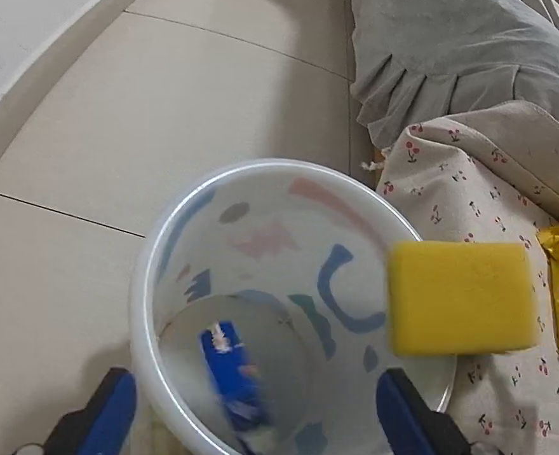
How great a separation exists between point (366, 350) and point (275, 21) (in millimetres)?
961

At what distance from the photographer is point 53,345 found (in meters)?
0.397

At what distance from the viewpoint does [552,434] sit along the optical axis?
19.9cm

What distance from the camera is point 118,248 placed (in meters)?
0.494

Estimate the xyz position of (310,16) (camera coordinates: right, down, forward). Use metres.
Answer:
(0.104, -0.650, 1.074)

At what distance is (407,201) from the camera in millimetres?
312

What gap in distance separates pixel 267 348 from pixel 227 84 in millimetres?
572

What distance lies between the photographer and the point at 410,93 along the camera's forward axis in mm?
491

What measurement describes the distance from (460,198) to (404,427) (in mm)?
230

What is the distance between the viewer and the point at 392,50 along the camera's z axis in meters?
0.615

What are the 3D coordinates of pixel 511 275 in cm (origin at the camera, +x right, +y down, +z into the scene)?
(11.6, 2.0, 16.9)

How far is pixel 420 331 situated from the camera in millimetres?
169

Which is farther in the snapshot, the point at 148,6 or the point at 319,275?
the point at 148,6

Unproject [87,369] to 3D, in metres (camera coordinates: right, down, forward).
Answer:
(-0.226, 0.163, 0.399)

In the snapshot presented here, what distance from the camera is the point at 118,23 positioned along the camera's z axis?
2.503 ft

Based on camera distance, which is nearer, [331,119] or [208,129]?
[208,129]

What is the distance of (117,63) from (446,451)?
808 mm

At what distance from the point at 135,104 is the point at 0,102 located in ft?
0.814

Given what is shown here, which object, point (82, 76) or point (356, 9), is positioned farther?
point (356, 9)

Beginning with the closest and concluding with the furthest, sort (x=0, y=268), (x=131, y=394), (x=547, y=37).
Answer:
(x=131, y=394) → (x=547, y=37) → (x=0, y=268)

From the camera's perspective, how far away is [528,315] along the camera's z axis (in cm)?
16.1

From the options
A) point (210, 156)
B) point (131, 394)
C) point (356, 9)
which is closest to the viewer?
point (131, 394)

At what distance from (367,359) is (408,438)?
0.693 ft
